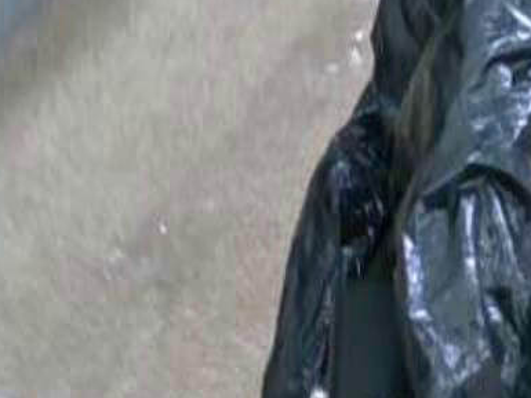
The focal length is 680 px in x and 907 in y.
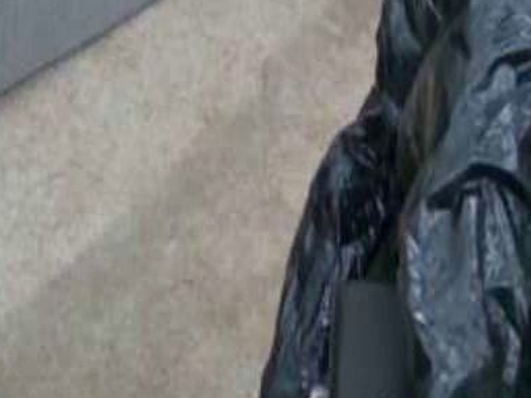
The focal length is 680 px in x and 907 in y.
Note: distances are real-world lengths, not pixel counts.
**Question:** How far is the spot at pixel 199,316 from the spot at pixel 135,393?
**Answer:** Roughly 0.071 m

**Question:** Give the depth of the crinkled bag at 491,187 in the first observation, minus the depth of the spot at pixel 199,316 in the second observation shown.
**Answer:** -0.433 m

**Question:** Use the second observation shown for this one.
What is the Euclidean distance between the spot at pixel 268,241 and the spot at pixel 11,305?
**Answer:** Roughly 0.203 m

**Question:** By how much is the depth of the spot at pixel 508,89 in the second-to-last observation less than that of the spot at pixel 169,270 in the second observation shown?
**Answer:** 0.443 m

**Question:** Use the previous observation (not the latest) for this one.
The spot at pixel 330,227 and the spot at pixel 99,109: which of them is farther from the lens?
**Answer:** The spot at pixel 99,109

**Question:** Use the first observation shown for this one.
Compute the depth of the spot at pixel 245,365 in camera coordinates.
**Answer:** Roughly 0.441 m

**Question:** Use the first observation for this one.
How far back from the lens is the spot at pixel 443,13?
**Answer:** Roughly 0.137 m

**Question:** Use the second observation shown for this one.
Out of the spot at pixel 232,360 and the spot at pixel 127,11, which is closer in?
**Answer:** The spot at pixel 232,360

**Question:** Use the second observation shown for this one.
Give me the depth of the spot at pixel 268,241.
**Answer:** Roughly 0.593 m

